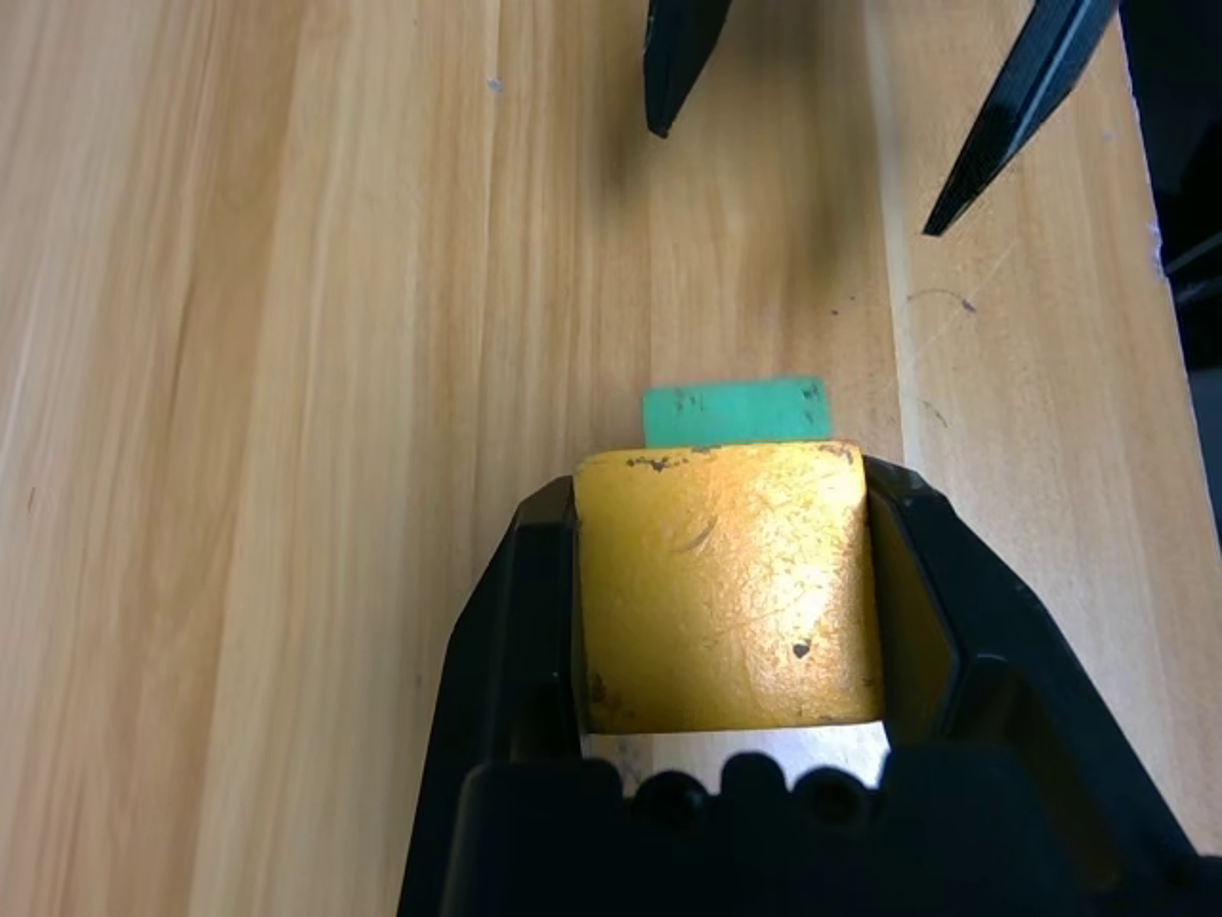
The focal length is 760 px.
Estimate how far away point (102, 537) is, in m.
0.25
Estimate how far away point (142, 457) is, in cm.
25.6
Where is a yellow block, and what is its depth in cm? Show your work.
Position in the image: (728, 577)
Opposite edges: (720, 447), (736, 728)
Span in pixels = √((736 - 720)² + (728 - 447)²) = 281 px
Actual span ≈ 4.1 cm
Depth = focal length · actual span / span in pixels = 760 · 4.1 / 281 = 11.1 cm
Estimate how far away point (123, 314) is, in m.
0.27
